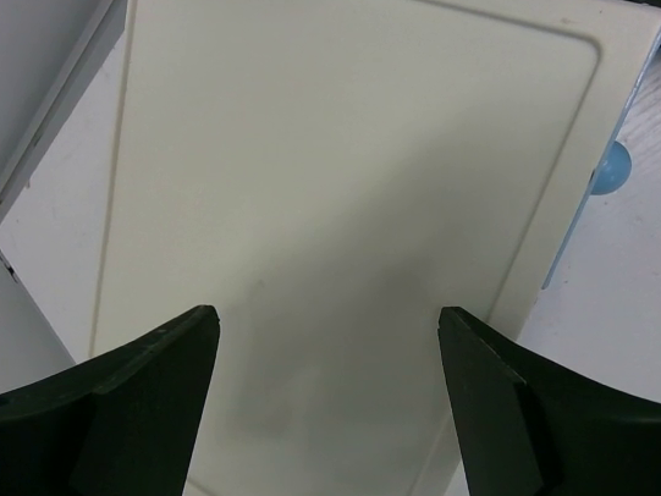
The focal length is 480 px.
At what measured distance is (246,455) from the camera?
0.195 m

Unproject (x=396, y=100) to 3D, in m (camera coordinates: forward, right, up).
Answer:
(0.142, 0.020, 0.044)

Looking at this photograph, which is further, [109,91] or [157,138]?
[109,91]

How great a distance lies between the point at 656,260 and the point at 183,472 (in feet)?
0.844

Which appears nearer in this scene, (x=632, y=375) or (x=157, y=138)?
(x=157, y=138)

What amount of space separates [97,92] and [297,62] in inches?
12.65

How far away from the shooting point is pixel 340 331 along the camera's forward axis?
16.5 centimetres

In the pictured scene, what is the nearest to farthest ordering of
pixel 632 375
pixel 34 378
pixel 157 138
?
pixel 157 138, pixel 632 375, pixel 34 378

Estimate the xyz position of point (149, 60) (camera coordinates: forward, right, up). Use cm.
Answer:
(17.8, -6.6, 6.9)

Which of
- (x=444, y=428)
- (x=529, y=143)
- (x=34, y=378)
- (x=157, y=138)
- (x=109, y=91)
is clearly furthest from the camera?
(x=34, y=378)

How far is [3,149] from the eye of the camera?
1.648 feet

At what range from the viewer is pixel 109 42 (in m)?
0.402

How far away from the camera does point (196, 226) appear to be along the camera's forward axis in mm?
183

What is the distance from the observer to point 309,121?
15.5 cm

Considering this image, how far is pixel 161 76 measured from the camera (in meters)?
0.177

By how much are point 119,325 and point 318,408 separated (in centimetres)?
10.0

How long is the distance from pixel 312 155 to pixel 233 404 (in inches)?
4.16

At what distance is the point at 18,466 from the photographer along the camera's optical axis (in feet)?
0.200

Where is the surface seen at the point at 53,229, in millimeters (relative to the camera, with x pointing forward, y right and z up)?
(463, -265, 18)

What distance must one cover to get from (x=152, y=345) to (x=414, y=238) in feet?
0.266

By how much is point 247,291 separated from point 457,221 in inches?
3.23

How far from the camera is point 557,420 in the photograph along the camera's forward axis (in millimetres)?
67

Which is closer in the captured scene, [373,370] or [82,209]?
[373,370]
